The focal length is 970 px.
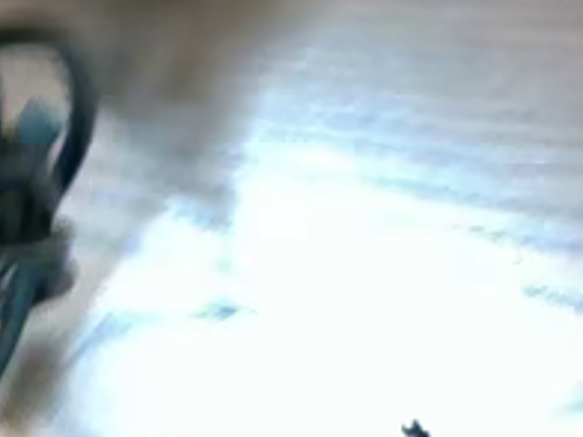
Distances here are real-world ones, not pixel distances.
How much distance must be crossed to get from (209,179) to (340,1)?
0.055 m

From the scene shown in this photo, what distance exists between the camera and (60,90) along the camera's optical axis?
24.7 centimetres

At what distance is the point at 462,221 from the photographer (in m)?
0.235

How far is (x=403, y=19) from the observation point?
0.732ft

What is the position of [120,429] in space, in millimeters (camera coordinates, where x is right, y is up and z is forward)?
(-50, -61, 276)

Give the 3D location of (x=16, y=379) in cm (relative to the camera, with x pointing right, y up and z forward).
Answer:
(-8.2, -4.8, 27.9)

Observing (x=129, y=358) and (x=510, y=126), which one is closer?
(x=510, y=126)

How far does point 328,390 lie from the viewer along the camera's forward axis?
10.10 inches

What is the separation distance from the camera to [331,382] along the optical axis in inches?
10.07

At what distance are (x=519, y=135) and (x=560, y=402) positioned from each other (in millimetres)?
67

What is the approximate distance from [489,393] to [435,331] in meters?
0.020

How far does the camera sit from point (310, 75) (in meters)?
0.231

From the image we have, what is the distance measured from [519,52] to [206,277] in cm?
9.5

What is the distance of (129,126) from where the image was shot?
24.6 centimetres

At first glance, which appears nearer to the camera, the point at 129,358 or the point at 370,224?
the point at 370,224

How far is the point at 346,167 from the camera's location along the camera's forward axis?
0.777 feet

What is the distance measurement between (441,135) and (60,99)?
9.7 cm

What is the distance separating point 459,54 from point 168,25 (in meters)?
0.069

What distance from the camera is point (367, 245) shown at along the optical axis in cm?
24.2

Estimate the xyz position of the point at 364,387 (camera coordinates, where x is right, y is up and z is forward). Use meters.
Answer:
(0.018, -0.043, 0.254)
